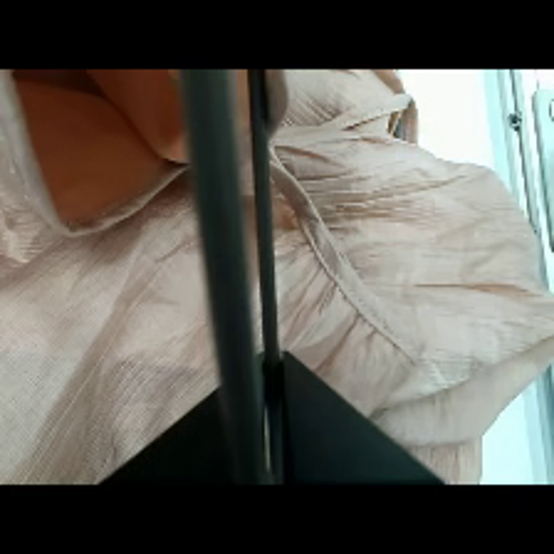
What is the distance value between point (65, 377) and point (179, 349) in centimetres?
4.1

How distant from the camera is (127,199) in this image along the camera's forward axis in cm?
21.6

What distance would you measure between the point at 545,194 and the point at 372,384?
0.20 meters

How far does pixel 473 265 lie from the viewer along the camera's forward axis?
0.28 metres

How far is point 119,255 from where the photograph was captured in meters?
0.21

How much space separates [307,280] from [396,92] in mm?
138

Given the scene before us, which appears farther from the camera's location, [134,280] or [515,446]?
[515,446]

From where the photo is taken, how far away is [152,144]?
0.22 meters

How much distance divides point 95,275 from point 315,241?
8.9 cm

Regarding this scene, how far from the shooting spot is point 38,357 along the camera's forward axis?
193mm

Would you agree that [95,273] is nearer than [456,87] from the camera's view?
Yes

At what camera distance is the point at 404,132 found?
0.32 m

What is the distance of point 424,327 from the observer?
0.24 m

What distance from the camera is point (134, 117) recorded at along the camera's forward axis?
0.701ft

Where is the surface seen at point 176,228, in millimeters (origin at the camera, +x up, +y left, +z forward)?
(22, 31, 223)

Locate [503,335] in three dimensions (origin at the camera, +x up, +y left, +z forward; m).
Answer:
(-0.021, -0.108, 0.261)

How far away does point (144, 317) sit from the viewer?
0.21 metres

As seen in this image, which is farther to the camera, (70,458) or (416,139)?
(416,139)

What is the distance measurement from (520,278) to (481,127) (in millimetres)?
114

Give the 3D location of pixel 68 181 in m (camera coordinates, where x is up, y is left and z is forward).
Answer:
(0.037, 0.068, 0.211)

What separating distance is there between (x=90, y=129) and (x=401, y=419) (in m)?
0.17
